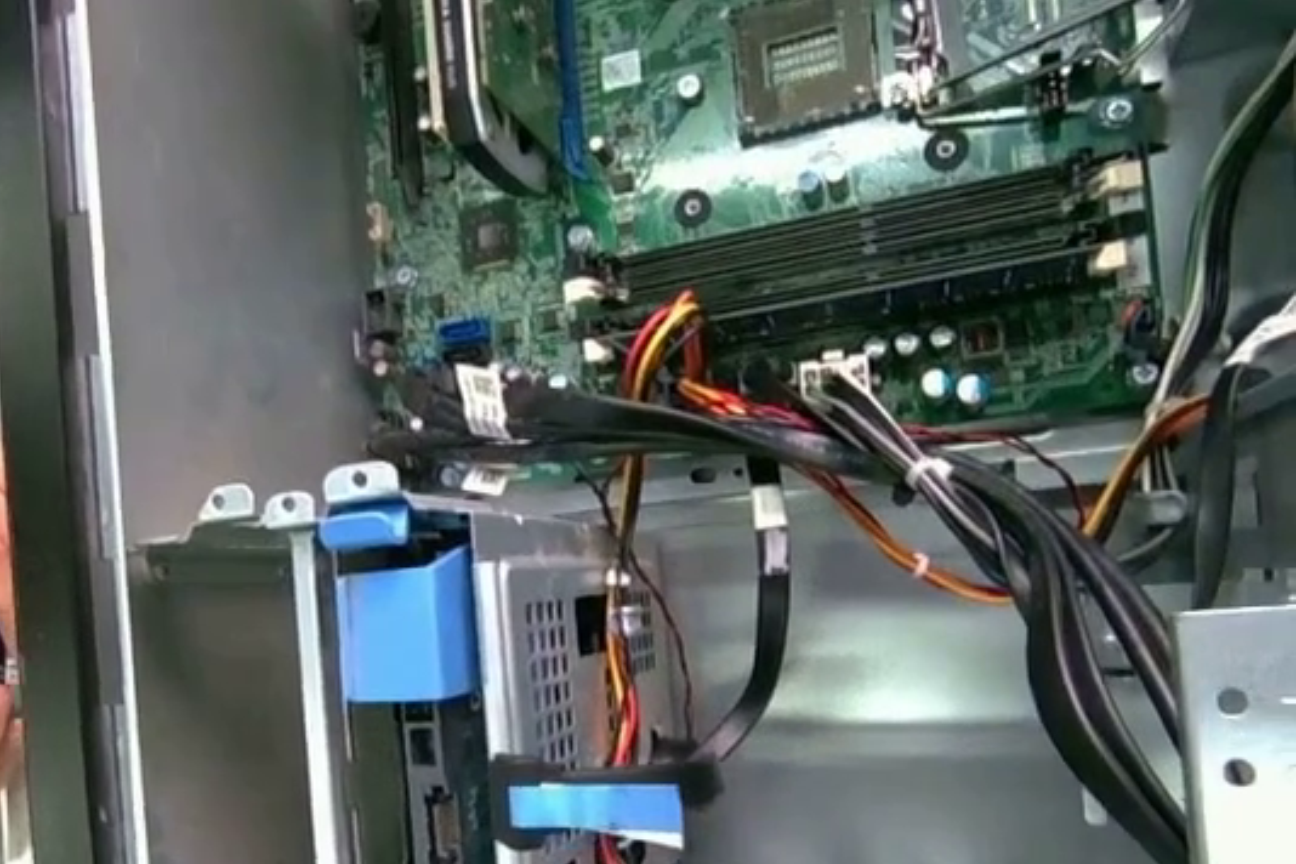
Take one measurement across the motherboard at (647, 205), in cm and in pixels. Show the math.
Actual span: about 24.3 cm
Edge pixels: (370, 205), (1149, 205)
Span in the image = 1149 - 370 = 779 px
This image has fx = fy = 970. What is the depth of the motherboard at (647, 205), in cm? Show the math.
Depth = focal length * actual span / span in the image = 970 * 24.3 / 779 = 30.3 cm
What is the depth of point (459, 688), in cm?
19.4
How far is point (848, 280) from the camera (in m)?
0.283
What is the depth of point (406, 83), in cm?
34.2
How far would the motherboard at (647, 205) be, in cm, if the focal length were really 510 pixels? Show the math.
Depth = focal length * actual span / span in the image = 510 * 24.3 / 779 = 15.9 cm
